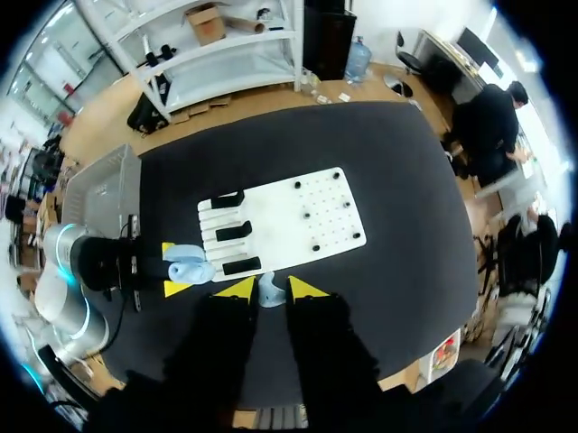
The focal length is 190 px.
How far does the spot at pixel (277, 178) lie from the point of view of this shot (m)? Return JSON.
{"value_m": 0.371}
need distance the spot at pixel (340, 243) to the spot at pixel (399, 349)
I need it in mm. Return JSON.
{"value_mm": 296}
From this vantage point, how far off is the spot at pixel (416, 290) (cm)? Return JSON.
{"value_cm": 30.2}
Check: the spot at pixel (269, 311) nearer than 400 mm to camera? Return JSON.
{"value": true}
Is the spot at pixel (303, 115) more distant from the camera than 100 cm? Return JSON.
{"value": false}
